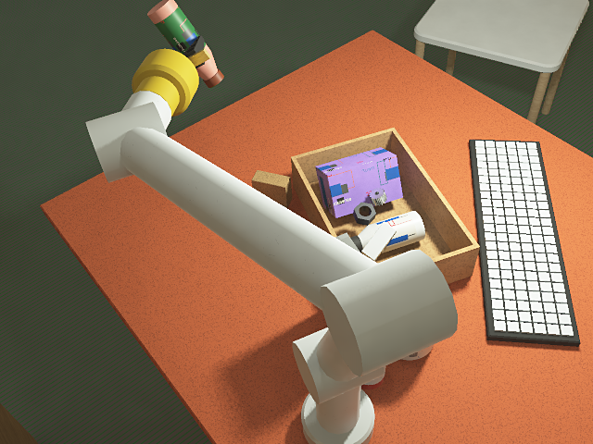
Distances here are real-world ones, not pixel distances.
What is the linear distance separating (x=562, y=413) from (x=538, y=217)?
344 mm

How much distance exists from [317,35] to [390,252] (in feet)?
6.21

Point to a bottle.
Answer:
(403, 235)

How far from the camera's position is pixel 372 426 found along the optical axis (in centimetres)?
81.6

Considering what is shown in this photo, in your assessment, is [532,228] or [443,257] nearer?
[443,257]

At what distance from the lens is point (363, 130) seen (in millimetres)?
1244

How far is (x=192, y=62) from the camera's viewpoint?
84.1 centimetres

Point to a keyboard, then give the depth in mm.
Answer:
[519,246], 1013 mm

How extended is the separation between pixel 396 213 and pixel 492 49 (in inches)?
37.27

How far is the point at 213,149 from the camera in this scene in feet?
4.04

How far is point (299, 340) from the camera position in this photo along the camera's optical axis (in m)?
0.70

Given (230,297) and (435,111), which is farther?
(435,111)

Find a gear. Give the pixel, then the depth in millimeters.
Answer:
(378, 196), 1031 millimeters

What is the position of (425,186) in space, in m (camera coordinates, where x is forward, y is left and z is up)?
(1.056, -0.219, 0.061)

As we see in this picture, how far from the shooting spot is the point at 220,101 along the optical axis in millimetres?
2453

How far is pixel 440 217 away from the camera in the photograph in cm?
103.5

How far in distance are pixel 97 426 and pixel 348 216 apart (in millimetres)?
956

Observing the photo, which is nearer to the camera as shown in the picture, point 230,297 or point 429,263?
point 429,263

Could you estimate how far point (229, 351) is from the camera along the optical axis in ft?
3.07

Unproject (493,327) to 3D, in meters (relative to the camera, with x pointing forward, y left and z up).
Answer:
(0.921, -0.292, -0.157)
